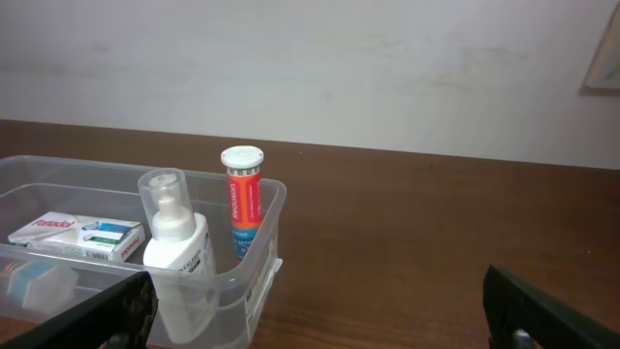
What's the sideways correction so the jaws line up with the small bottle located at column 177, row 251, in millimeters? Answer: left by 93 mm
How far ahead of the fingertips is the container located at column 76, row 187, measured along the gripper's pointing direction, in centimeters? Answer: approx. 23.6 cm
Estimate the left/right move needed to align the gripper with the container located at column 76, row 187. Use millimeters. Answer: left by 260 mm
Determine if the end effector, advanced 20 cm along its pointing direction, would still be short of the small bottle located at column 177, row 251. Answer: no
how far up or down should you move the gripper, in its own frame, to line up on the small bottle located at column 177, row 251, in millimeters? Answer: down by 72 mm
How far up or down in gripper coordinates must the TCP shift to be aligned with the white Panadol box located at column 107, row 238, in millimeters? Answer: down by 127 mm
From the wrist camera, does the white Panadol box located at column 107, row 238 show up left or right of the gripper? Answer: left
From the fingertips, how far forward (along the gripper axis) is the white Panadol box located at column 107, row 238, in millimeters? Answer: approx. 195 mm
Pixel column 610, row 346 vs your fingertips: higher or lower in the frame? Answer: lower
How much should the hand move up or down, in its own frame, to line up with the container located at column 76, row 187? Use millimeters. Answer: down by 88 mm
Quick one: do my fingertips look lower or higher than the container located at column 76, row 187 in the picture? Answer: lower
